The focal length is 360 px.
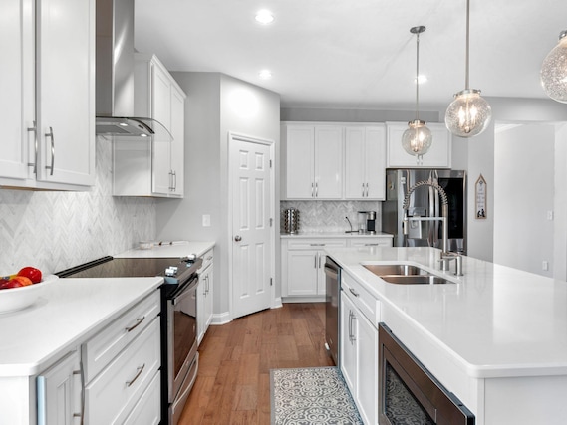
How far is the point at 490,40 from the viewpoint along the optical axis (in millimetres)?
3079

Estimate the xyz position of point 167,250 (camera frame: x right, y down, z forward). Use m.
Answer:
(-0.99, 0.32, 3.13)

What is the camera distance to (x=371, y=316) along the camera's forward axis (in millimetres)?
1727

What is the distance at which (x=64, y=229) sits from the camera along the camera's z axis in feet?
7.17

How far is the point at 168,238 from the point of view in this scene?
386cm

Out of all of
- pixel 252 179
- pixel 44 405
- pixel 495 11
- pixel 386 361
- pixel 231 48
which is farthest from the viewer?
pixel 252 179

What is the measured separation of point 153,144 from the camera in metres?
2.97

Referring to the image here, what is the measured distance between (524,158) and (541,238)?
133 centimetres

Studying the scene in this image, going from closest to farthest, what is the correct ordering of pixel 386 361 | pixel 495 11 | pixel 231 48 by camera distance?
1. pixel 386 361
2. pixel 495 11
3. pixel 231 48

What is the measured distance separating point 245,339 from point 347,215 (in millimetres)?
2542

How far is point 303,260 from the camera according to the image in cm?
471

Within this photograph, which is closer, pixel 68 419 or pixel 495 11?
pixel 68 419

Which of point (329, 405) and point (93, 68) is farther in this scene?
point (329, 405)

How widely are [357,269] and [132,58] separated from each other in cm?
198

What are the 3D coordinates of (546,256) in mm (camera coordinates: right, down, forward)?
(3981, 663, 5344)

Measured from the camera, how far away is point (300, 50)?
332 centimetres

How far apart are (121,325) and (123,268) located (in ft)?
2.99

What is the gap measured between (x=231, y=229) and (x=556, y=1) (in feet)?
10.9

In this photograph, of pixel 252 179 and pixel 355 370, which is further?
pixel 252 179

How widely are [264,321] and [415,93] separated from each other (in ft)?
10.9

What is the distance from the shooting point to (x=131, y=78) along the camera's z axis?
2.36 metres

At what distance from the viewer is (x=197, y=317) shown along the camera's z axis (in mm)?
2918

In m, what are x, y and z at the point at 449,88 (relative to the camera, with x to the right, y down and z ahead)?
(2.01, -1.50, 4.30)
